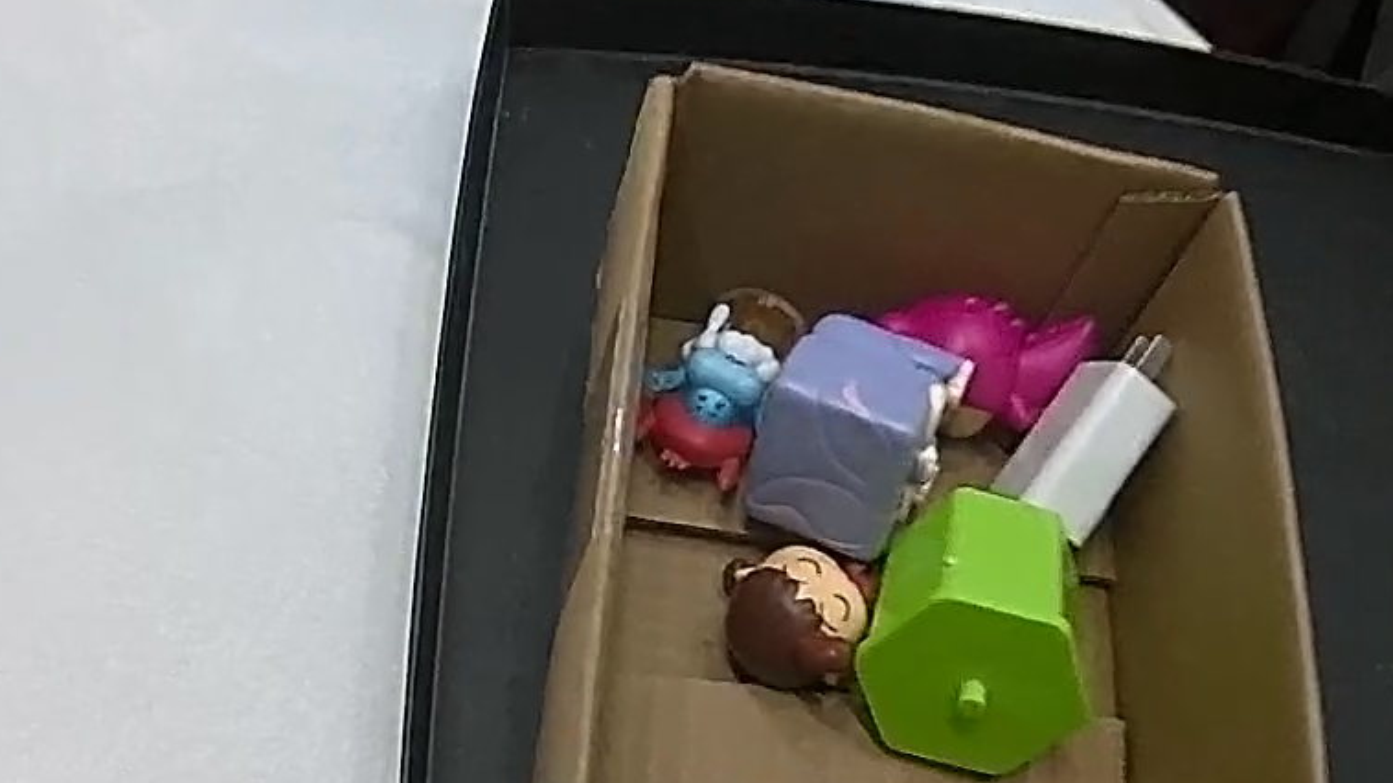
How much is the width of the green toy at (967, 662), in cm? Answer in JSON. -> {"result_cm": 4.6}
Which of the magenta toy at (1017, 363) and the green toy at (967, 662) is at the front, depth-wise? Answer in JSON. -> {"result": "green toy"}
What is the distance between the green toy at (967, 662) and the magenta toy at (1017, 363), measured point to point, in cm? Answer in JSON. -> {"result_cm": 9.4}
